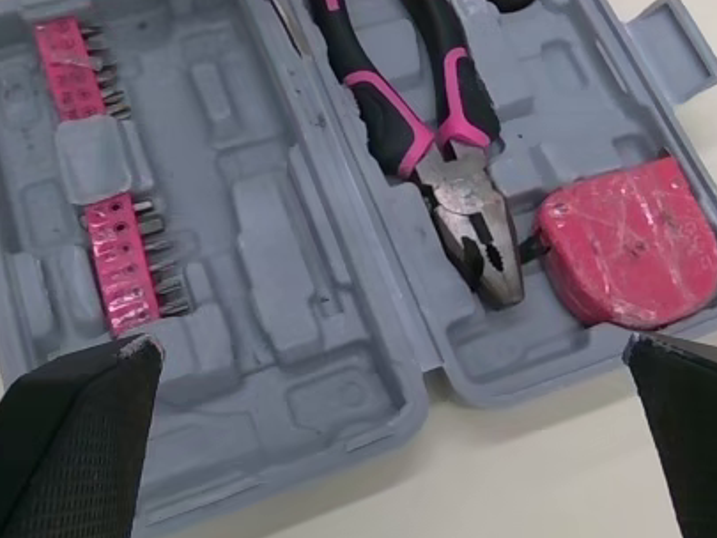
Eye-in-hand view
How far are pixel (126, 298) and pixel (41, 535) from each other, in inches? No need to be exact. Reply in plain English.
Pixel (126, 298) and pixel (41, 535) are 6 in apart.
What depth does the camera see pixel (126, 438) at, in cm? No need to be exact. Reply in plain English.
From where the picture was taken, pixel (126, 438) is about 9 cm away.
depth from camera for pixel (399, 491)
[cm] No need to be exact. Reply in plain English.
Pixel (399, 491) appears at a camera distance of 22 cm.
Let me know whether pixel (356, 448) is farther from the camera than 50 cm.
no
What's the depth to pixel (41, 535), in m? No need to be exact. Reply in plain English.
Along the camera's viewing axis, pixel (41, 535) is 0.06 m out.
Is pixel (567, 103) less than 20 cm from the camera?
no
